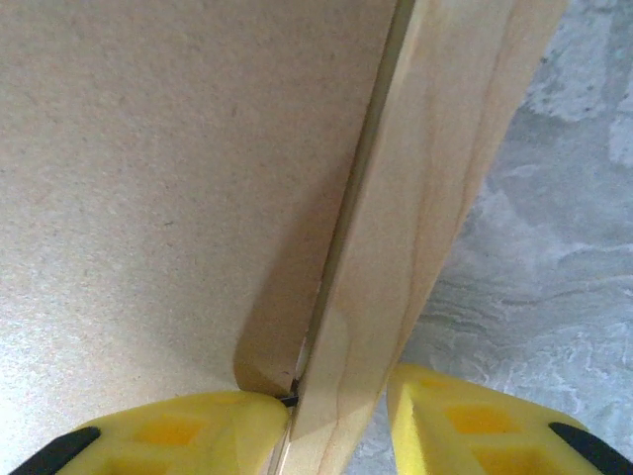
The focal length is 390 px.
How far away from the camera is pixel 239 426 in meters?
0.076

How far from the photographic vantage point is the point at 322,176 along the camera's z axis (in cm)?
6.6

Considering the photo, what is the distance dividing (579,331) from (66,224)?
0.361 ft

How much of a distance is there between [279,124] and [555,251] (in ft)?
0.192

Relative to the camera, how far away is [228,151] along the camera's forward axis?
0.064 metres

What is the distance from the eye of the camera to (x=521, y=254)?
76 millimetres

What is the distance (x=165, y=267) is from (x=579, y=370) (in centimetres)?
10.0

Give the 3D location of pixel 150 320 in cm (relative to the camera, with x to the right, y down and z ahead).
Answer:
(-3.6, 1.8, 8.3)

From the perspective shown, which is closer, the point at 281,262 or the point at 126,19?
the point at 126,19

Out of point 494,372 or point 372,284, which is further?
point 494,372

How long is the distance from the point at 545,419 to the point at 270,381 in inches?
2.23

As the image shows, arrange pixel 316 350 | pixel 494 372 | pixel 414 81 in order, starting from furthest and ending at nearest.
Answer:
1. pixel 494 372
2. pixel 316 350
3. pixel 414 81

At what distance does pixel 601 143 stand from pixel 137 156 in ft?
0.255

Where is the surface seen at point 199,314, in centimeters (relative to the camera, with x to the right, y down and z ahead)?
(-2.5, 1.6, 8.1)

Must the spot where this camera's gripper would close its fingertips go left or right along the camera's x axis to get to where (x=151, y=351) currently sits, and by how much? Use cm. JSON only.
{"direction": "left", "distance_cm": 3.9}

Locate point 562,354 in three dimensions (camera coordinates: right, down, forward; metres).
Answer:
(0.058, 0.028, 0.091)

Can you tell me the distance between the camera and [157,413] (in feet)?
0.233

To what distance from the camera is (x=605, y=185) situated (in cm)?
6.8

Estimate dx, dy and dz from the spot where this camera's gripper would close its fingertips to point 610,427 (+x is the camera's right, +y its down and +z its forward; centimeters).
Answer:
(8.0, 1.7, 1.3)

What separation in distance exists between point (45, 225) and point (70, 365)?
3.8 centimetres

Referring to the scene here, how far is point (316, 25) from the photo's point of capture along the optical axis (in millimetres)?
55

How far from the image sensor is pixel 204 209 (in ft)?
0.228

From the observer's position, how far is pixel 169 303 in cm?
8.0

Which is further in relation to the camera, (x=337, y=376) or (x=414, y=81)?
(x=337, y=376)

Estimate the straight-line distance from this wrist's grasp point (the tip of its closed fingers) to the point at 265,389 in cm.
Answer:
1.4

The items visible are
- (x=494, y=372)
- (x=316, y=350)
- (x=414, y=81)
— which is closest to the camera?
(x=414, y=81)
